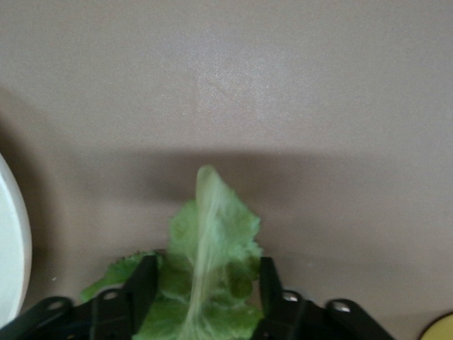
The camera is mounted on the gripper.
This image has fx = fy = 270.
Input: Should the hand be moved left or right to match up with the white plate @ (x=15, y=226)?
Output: Left.
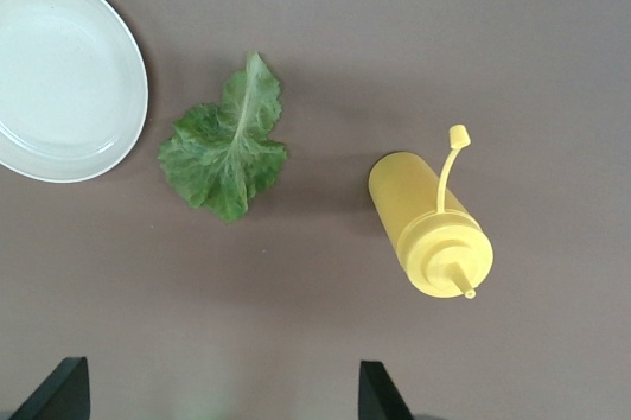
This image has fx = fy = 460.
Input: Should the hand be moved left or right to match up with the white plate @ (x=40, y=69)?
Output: Left.
